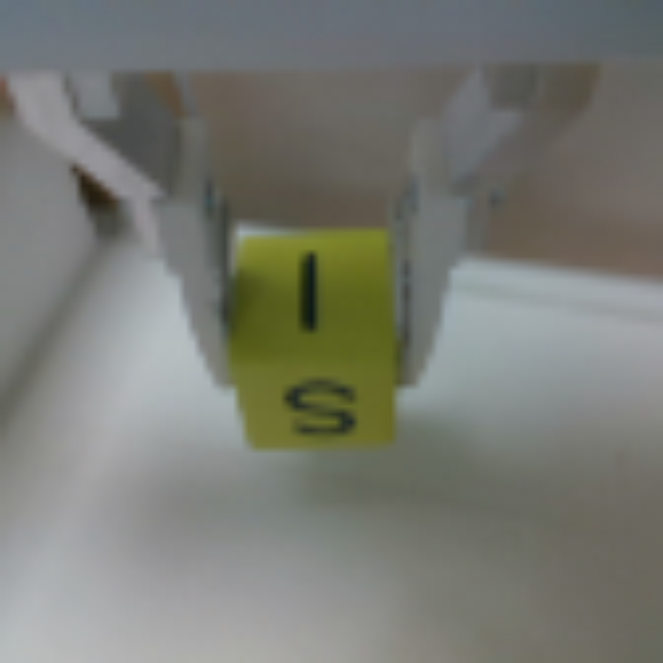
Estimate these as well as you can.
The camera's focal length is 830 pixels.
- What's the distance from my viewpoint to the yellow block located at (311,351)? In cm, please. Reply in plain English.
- From the viewpoint of this photo, the yellow block located at (311,351) is 18.8 centimeters away.
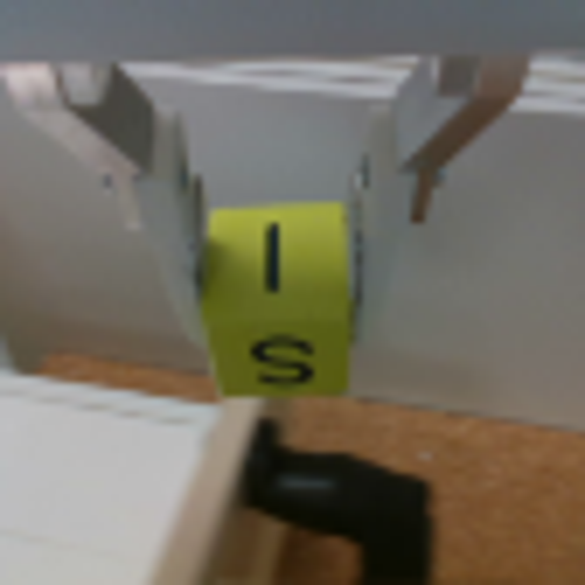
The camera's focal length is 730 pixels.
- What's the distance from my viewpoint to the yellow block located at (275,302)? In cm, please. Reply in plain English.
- From the viewpoint of this photo, the yellow block located at (275,302) is 19.9 centimeters away.
